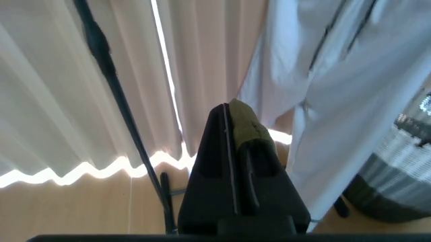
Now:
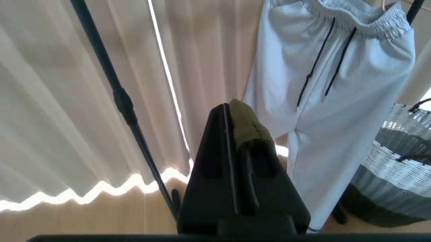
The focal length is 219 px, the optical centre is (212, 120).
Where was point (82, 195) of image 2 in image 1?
[62, 176]
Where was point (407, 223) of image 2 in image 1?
[418, 218]
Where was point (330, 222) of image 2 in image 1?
[332, 214]
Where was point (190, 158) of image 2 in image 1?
[183, 142]
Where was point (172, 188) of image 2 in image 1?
[161, 172]
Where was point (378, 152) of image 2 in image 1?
[395, 136]
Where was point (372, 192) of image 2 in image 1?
[380, 183]
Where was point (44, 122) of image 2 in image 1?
[16, 87]
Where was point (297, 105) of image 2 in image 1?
[309, 69]
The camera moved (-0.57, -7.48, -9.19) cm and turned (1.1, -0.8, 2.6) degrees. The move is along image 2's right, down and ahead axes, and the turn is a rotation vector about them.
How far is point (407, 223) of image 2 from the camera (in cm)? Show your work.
In image 1: (418, 218)
Lens distortion: too large to triangulate
Depth ≈ 87.0 cm
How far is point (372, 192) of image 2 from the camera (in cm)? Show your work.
In image 1: (380, 183)
Lens distortion: small
Without the rotation = (380, 183) rotated by (-1.1, 0.8, -2.6) degrees = (389, 180)
Disparity in x = 389 - 372 = 17 px
Pixels from centre = 389 - 212 = 177 px
Depth = (focal length × move right - pixels from centre × move ahead) / disparity = (219 × (-0.57) - 177 × (-9.19)) / 17 = (-124.83 - (-1626.63)) / 17 = 1501.8 / 17 = 88.3 cm
